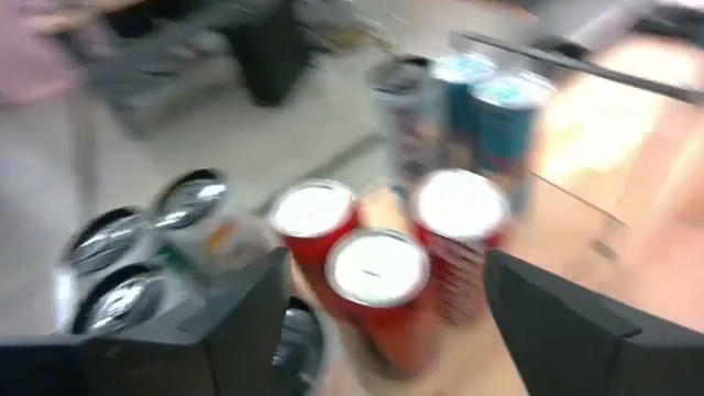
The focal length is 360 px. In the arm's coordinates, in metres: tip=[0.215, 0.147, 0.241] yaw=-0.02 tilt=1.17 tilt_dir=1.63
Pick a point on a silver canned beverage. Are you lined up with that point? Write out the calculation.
Silver canned beverage: at (407, 94)
Going straight down, the gripper lands: below the picture
Gap right in the picture ≈ 0.021 m
Gap up in the picture ≈ 0.184 m
Picture right, in the arm's axes = (cos(yaw), sin(yaw)) = (cos(-0.02), sin(-0.02)) = (1.000, -0.020)
Picture up, in the arm's axes = (-sin(yaw), cos(yaw)) = (0.020, 1.000)
Move = gap right × picture right + gap up × picture up = 0.021 × (1.000, -0.020) + 0.184 × (0.020, 1.000) = (0.025, 0.184) m
Target = tip + move = (0.215, 0.147) + (0.025, 0.184) = (0.240, 0.331) m
Length of the move = √(0.025² + 0.184²) = 0.186 m
Lined up (within 0.02 m)? 0.186 ≥ 0.02, so no
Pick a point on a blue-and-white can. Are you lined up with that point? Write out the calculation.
Blue-and-white can: at (460, 70)
Going straight down, the gripper lands: below the picture
Gap right in the picture ≈ 0.071 m
Gap up in the picture ≈ 0.235 m
Picture right, in the arm's axes = (cos(yaw), sin(yaw)) = (cos(-0.02), sin(-0.02)) = (1.000, -0.020)
Picture up, in the arm's axes = (-sin(yaw), cos(yaw)) = (0.020, 1.000)
Move = gap right × picture right + gap up × picture up = 0.071 × (1.000, -0.020) + 0.235 × (0.020, 1.000) = (0.076, 0.234) m
Target = tip + move = (0.215, 0.147) + (0.076, 0.234) = (0.291, 0.381) m
Length of the move = √(0.076² + 0.234²) = 0.246 m
Lined up (within 0.02 m)? 0.246 ≥ 0.02, so no
